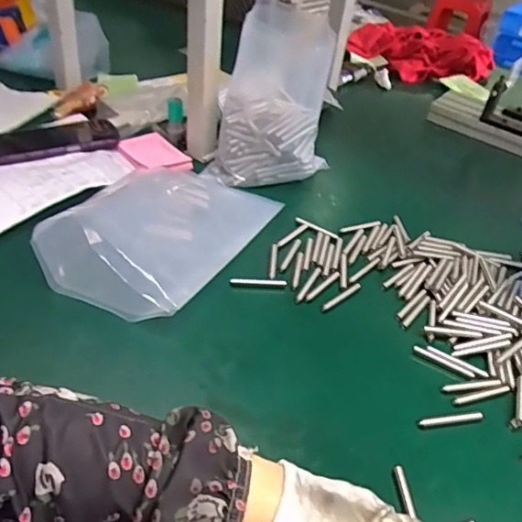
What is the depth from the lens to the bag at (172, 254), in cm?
58.7
